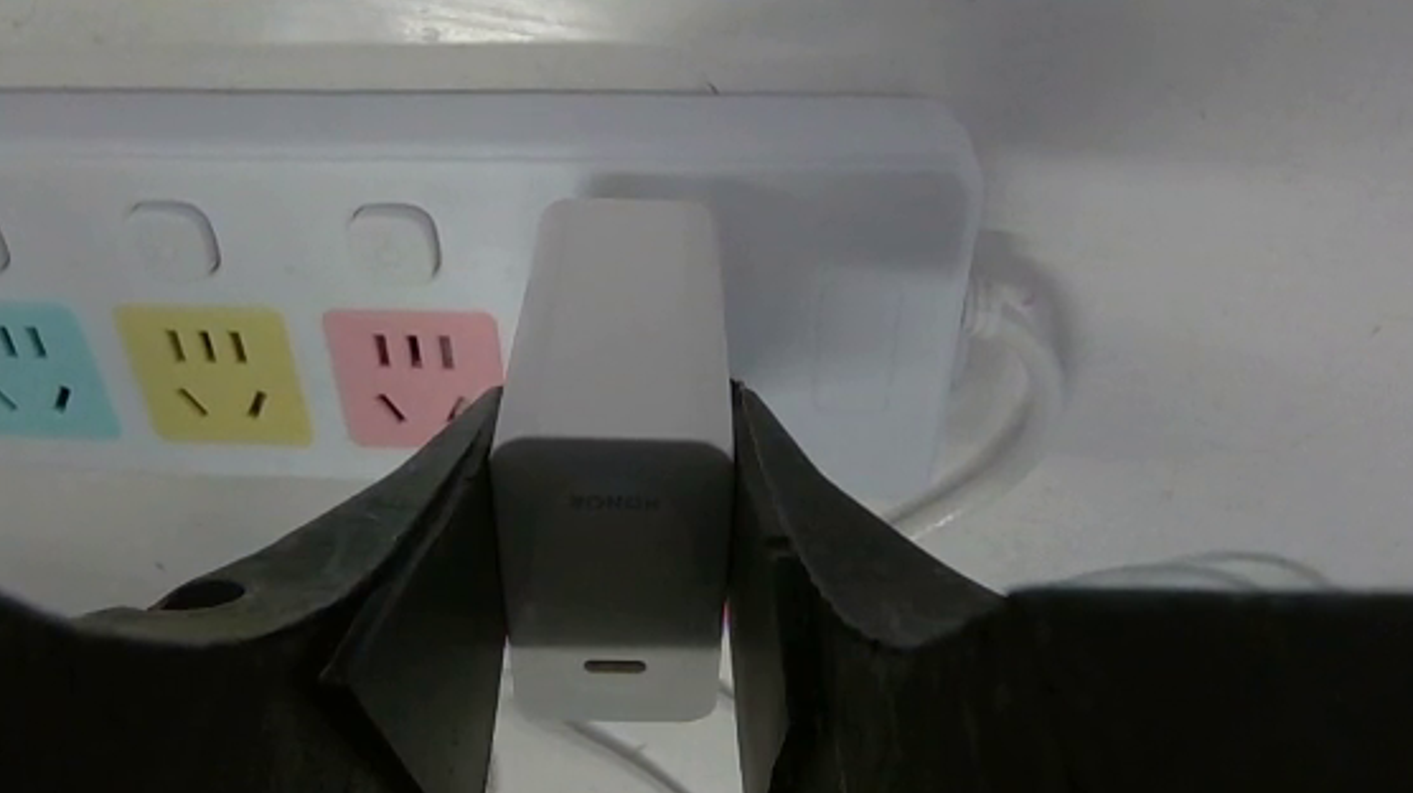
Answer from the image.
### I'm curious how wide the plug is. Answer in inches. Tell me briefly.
Maybe 1.1 in.

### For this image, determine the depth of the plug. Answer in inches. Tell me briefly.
The camera is 5.3 in from the plug.

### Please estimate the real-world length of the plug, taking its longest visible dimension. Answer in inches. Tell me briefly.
3.0 in end to end.

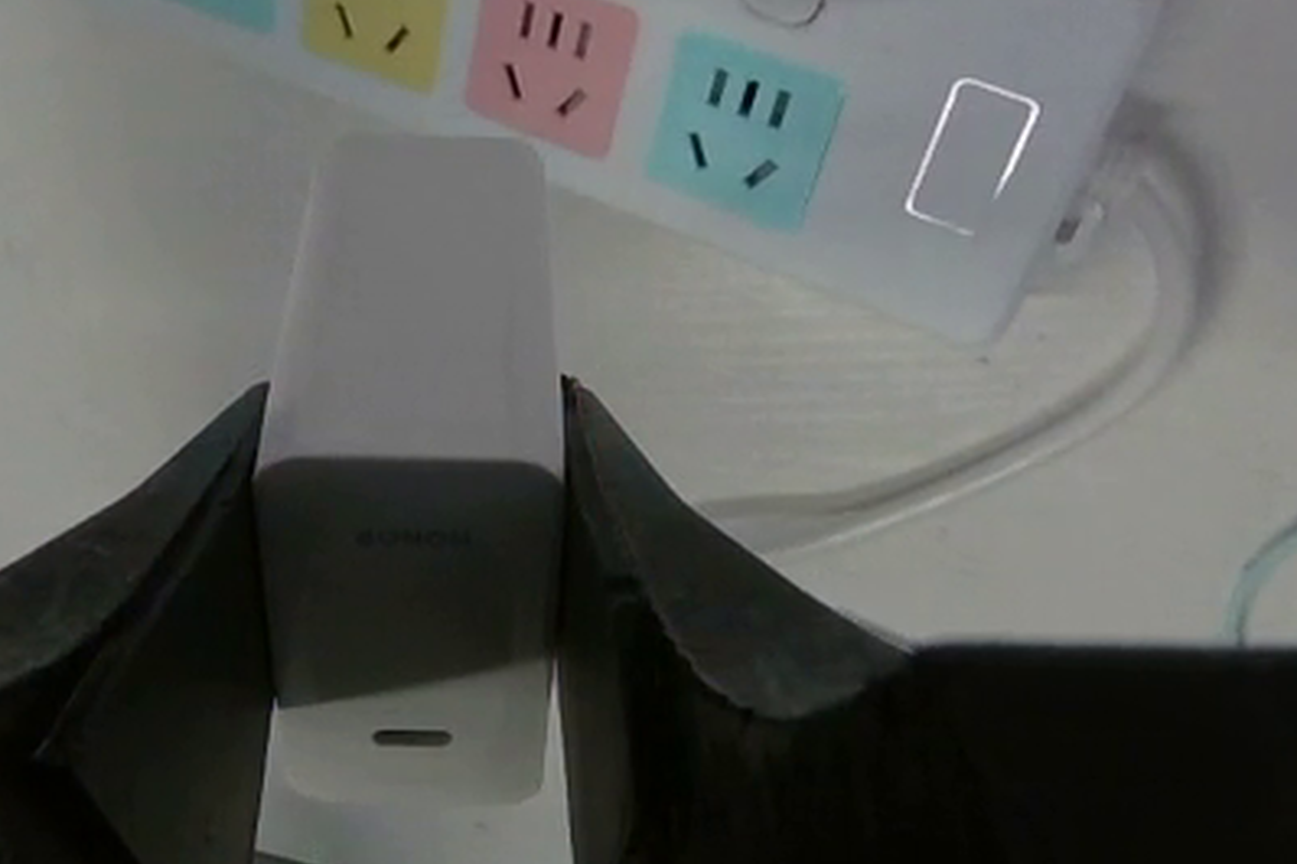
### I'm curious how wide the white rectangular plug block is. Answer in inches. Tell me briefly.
Maybe 1.1 in.

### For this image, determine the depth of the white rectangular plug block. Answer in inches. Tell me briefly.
The camera is 4.5 in from the white rectangular plug block.

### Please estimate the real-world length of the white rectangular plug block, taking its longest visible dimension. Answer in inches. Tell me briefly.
3.1 in end to end.

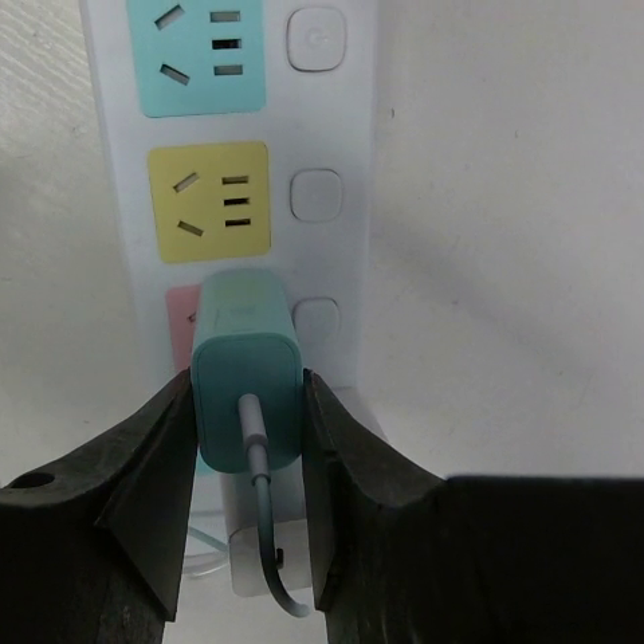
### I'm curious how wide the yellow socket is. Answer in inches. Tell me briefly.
Maybe 1.3 in.

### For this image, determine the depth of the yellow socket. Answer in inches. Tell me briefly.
The camera is 5.9 in from the yellow socket.

